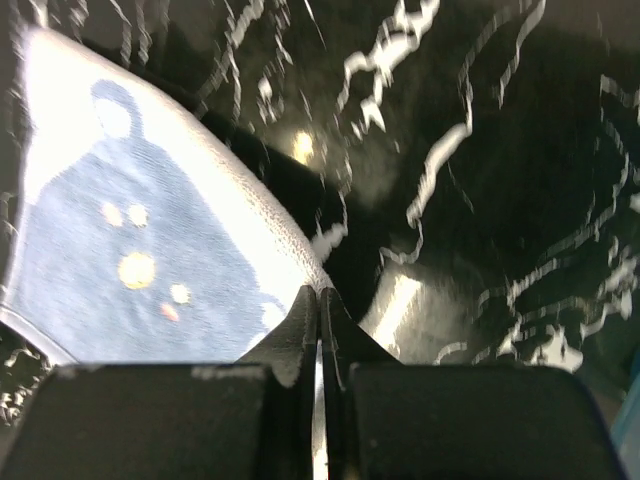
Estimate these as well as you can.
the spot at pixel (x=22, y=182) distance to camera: 0.279 m.
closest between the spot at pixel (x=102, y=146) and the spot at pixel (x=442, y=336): The spot at pixel (x=442, y=336).
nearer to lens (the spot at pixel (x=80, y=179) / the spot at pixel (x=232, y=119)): The spot at pixel (x=232, y=119).
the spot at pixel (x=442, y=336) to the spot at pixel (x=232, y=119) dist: 0.157 m.
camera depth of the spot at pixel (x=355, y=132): 0.187 m.
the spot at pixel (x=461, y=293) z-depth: 0.188 m.
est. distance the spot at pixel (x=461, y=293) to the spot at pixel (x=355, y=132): 0.092 m.
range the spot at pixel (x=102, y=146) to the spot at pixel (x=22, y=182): 0.089 m.
